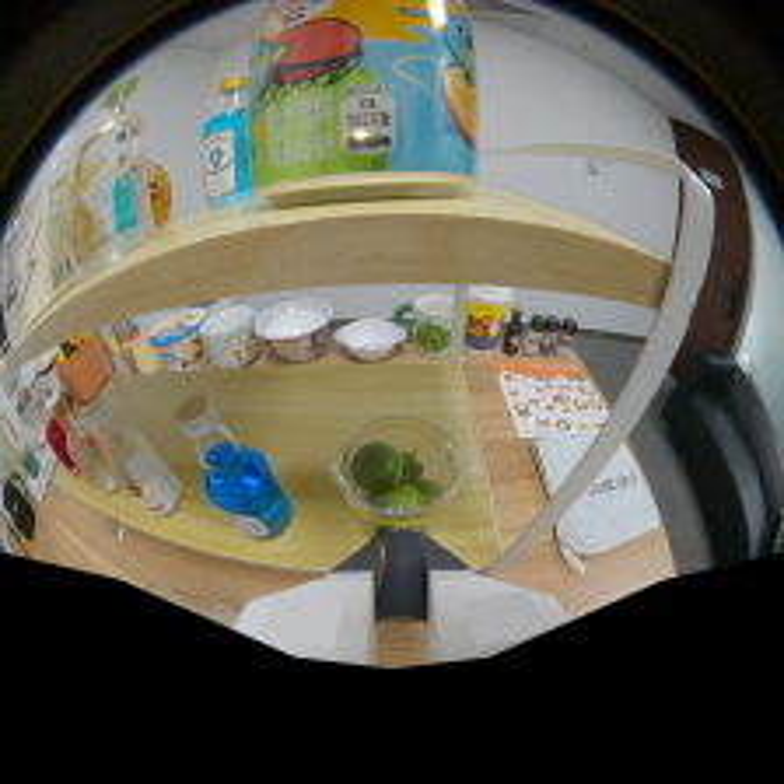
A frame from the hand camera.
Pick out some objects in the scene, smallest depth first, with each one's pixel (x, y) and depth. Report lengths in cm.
- blue liquid bottle: [239, 481]; 13.2 cm
- orange sticker sheet: [544, 400]; 48.2 cm
- green mug: [428, 320]; 52.1 cm
- small dark bottle: [568, 330]; 53.6 cm
- small dark bottle: [551, 334]; 54.2 cm
- small dark bottle: [533, 337]; 54.9 cm
- small dark bottle: [512, 337]; 55.5 cm
- white patterned bowl: [365, 337]; 58.0 cm

